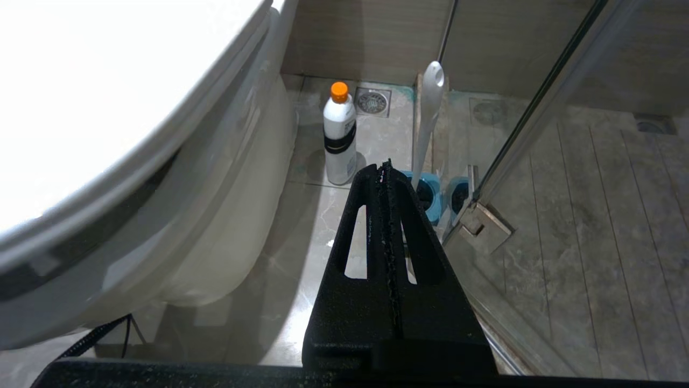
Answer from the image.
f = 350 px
Would the bottle located at (338, 111) make it through a 1 inch-wide passage? Reply YES or NO. NO
Need depth of the bottle located at (338, 111) from the camera. A rough figure will do. 25 inches
